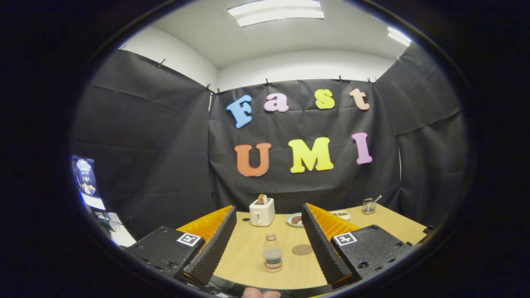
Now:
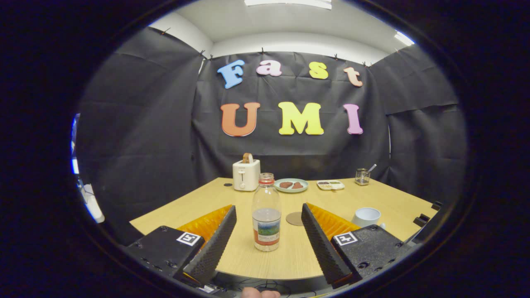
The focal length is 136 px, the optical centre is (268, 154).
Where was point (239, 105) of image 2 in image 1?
[251, 146]
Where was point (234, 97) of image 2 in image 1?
[246, 138]
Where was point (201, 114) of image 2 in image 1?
[217, 155]
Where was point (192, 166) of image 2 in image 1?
[212, 202]
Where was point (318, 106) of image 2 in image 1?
[327, 140]
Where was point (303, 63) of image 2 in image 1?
[309, 92]
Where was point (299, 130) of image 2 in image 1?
[310, 168]
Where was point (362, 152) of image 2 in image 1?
[372, 179]
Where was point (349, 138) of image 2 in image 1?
[359, 168]
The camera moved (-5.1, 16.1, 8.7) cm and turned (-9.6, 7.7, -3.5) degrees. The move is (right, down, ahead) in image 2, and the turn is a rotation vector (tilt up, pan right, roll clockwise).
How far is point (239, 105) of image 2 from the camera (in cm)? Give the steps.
Match in image 1: (251, 146)
Lens distortion: too large to triangulate
Depth ≈ 101.9 cm
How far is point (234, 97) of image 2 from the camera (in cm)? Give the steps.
Match in image 1: (246, 138)
Lens distortion: too large to triangulate
Depth ≈ 102.7 cm
